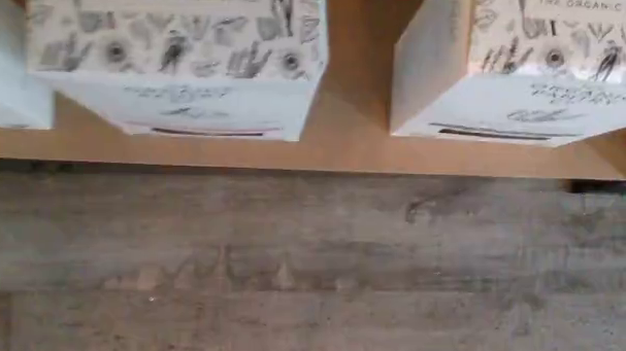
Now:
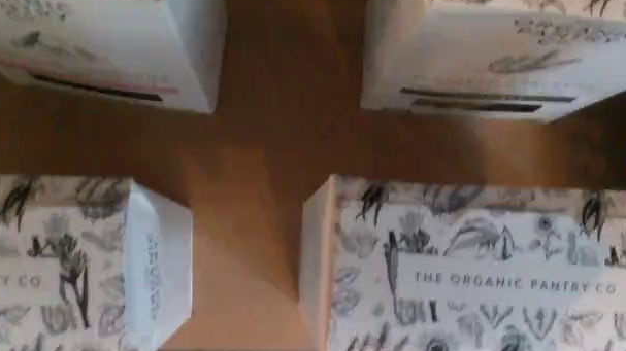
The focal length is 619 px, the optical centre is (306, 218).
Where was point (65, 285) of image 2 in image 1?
[275, 1]
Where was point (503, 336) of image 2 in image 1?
[605, 48]
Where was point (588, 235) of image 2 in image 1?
out of view
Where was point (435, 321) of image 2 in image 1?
[554, 35]
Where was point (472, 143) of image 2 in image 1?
out of view
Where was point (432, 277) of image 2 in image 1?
[553, 1]
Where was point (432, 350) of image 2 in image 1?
[551, 58]
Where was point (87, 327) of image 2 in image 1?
[290, 36]
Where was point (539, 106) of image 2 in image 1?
out of view
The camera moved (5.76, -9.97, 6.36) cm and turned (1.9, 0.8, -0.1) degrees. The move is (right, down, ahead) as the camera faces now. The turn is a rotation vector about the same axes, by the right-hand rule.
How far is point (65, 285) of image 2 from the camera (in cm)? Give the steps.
Match in image 1: (275, 1)
Lens distortion: small
Without the rotation = (275, 1) rotated by (-1.9, -0.8, 0.1) degrees = (267, 24)
Shift in y = 24 - 285 = -261 px
Pixels from centre = 24 - 218 = -194 px
Depth = (focal length × move down - pixels from centre × move ahead) / shift = (619 × (-9.97) - (-194) × 6.36) / (-261) = (-6171.43 - (-1233.84)) / (-261) = -4937.59 / (-261) = 18.9 cm
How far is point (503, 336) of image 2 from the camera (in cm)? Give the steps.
Match in image 1: (605, 48)
Lens distortion: small
Without the rotation = (605, 48) rotated by (-1.9, -0.8, 0.1) degrees = (592, 71)
Shift in y = 71 - 336 = -265 px
Pixels from centre = 71 - 218 = -147 px
Depth = (focal length × move down - pixels from centre × move ahead) / shift = (619 × (-9.97) - (-147) × 6.36) / (-265) = (-6171.43 - (-934.92)) / (-265) = -5236.51 / (-265) = 19.8 cm
